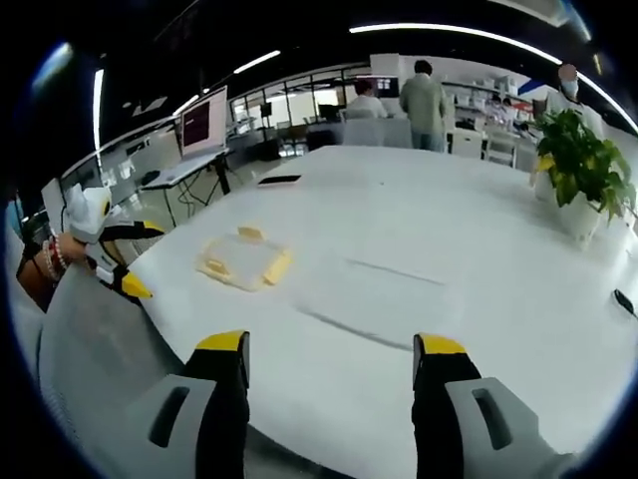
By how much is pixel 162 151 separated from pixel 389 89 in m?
4.725

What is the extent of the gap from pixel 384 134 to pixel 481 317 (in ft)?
4.560

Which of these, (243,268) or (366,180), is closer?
(243,268)

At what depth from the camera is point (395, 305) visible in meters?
0.243

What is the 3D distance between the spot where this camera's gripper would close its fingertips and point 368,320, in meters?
0.115

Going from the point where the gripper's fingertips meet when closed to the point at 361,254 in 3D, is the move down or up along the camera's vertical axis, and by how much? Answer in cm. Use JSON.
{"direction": "up", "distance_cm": 3.6}

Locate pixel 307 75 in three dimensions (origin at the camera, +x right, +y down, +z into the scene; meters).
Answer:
(-0.448, -3.909, 3.778)

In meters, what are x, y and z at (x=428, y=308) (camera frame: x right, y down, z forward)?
(0.125, 0.081, 0.231)

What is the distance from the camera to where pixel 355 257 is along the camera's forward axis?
0.327 meters

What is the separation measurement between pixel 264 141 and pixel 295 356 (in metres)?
5.380

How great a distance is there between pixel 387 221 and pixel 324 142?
4696mm

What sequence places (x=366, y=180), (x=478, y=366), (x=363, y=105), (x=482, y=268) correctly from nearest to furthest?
(x=478, y=366) → (x=482, y=268) → (x=366, y=180) → (x=363, y=105)

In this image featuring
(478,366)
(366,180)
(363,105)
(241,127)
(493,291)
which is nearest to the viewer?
(478,366)

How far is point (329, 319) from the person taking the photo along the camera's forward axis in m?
0.239

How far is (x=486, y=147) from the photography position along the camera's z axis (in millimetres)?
2065

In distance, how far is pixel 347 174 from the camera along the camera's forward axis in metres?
0.678

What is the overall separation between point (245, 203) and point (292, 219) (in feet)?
0.705

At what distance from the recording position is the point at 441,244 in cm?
32.6

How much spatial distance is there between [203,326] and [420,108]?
8.354ft

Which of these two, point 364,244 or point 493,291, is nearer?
point 493,291

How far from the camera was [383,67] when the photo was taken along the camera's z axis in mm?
2876

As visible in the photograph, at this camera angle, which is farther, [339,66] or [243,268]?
[339,66]

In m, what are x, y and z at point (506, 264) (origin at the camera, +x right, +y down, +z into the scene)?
(0.304, 0.037, 0.259)

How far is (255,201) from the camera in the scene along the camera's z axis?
22.83 inches

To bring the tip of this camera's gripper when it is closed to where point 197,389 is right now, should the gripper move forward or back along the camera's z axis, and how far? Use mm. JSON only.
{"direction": "back", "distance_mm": 76}

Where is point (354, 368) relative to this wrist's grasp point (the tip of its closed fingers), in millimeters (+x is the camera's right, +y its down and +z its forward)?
(17, 71, 57)

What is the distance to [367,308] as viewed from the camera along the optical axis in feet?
0.807
